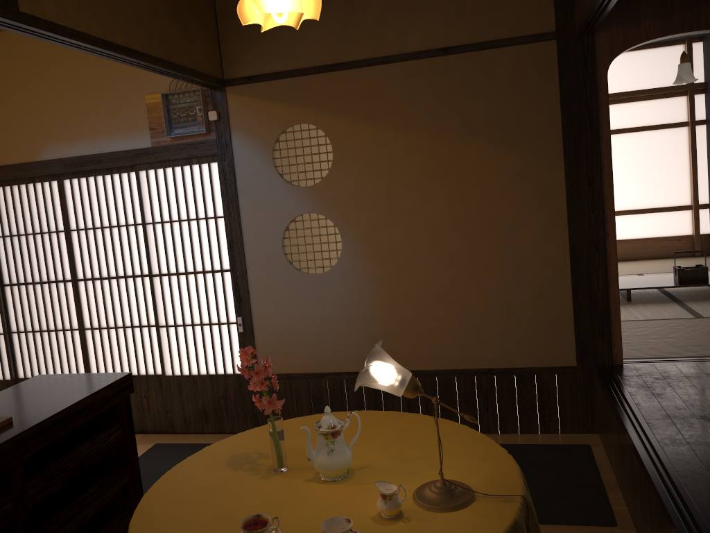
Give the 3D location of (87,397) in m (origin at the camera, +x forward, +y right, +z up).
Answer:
(2.44, -1.06, -0.59)

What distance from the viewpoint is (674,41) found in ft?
23.9

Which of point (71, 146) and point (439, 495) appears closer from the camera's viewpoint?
point (439, 495)

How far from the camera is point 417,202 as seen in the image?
3.96m

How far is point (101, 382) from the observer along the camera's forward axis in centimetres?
263

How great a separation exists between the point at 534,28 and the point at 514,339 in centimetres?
191

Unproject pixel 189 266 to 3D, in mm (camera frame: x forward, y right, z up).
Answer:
(6263, -1685, -185)

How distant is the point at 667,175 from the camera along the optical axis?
11.3 meters

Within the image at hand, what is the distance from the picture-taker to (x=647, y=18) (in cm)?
354

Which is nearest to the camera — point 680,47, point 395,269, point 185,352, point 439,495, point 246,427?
point 439,495

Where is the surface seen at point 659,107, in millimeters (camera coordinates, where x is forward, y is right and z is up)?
(11305, 5592, 2587)

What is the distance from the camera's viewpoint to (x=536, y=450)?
12.2 feet

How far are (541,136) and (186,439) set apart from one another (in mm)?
3207

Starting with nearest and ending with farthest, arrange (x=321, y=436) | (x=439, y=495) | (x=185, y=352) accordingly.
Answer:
(x=439, y=495) → (x=321, y=436) → (x=185, y=352)

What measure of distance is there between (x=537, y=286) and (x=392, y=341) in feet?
3.28

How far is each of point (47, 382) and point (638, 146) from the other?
441 inches

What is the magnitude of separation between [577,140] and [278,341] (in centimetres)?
236

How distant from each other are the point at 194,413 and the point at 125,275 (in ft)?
3.74

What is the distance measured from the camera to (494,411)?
401cm

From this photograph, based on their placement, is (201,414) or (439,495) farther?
(201,414)

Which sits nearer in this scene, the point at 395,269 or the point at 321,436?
the point at 321,436

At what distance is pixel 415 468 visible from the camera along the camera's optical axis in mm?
2158

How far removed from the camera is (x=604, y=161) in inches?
145
